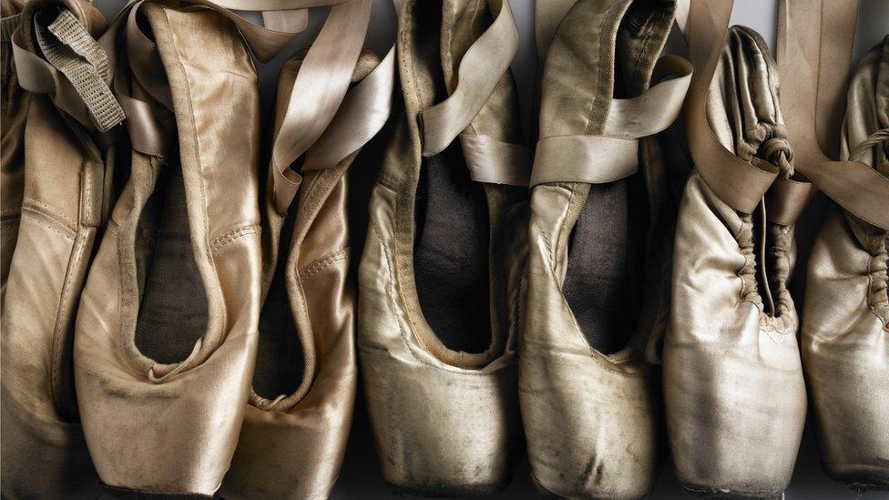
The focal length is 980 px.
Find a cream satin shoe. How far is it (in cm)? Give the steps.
Pixel: (733, 282)
Edge pixels: (730, 2), (733, 494)
Span in the image = √((733 − 730)² + (494 − 2)²) = 492 px
Real span ≈ 23.0 cm
Distance from the camera = focal length × real span ÷ span in the image = 980 × 23.0 ÷ 492 = 45.8 cm
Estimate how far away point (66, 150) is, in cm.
49.3
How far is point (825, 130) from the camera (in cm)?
51.1
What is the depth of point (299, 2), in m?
0.512
